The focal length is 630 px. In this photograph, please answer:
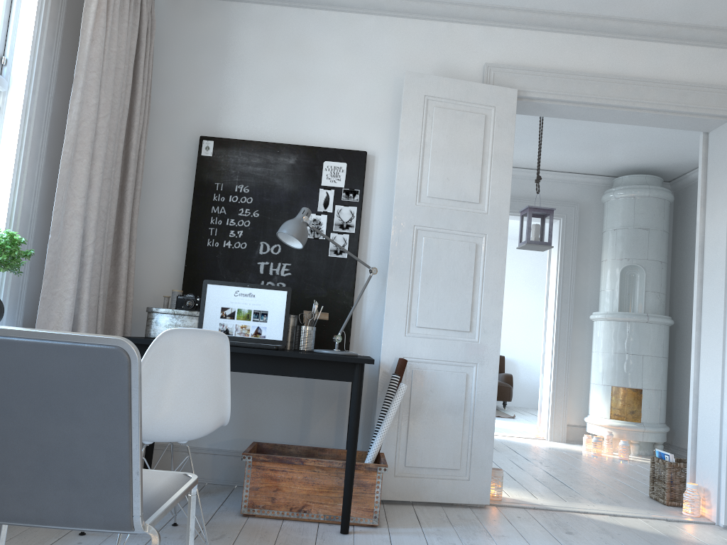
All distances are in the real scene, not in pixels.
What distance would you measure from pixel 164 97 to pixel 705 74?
3.17 metres

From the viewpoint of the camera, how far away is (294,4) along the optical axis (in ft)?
12.1

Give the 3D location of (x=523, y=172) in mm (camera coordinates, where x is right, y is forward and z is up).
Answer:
(1695, 6663, 1186)

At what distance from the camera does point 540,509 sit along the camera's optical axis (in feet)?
11.4

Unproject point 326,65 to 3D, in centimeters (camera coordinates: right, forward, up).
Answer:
(-21, 367, 127)

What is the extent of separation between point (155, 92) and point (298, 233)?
1.37m

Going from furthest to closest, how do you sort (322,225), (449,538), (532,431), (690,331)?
(532,431), (690,331), (322,225), (449,538)

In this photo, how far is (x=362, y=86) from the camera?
366cm

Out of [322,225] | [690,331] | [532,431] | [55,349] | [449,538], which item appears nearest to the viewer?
[55,349]

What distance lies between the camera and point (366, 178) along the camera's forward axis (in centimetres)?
361

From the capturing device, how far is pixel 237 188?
3.53 meters

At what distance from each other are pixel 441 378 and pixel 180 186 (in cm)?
182

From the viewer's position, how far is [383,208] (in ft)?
11.8

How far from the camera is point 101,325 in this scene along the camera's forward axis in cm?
307

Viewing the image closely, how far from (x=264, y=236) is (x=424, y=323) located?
1012mm

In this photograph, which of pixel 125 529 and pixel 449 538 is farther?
pixel 449 538

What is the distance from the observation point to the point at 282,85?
3.65 meters

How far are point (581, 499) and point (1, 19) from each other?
12.9ft

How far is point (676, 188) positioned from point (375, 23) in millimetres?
4403

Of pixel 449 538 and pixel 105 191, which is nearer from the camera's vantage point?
pixel 449 538

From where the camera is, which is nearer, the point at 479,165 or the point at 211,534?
the point at 211,534

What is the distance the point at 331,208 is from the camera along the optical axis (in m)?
3.53

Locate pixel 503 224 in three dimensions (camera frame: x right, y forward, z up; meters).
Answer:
(0.78, 3.53, 0.33)
